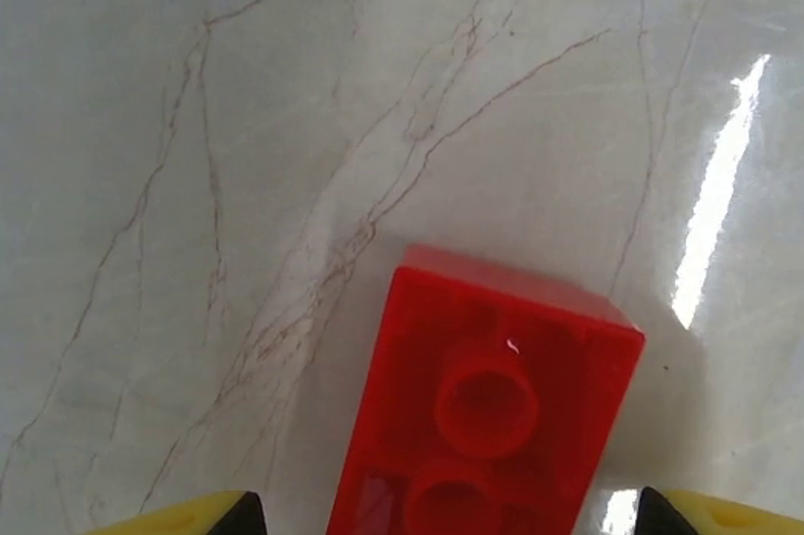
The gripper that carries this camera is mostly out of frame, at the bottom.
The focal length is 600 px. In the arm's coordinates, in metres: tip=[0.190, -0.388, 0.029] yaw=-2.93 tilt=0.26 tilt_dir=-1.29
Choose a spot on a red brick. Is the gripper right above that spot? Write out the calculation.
Red brick: pixel (462, 492)
Going straight down, the gripper lands at: (450, 522)
Error right in the picture ~ 0.001 m
Error up in the picture ~ 0.011 m
Picture right, in the arm's axes = (cos(yaw), sin(yaw)) = (cos(-2.93), sin(-2.93)) = (-0.978, -0.210)
Picture up, in the arm's axes = (-sin(yaw), cos(yaw)) = (0.210, -0.978)
Move = error right * picture right + error up * picture up = 0.001 * (-0.978, -0.210) + 0.011 * (0.210, -0.978) = (0.001, -0.011) m
Target = tip + move = (0.190, -0.388) + (0.001, -0.011) = (0.191, -0.399) m
Length of the move = sqrt(0.001**2 + (-0.011)**2) = 0.011 m
Lined up (within 0.02 m)? 0.011 < 0.02, so yes
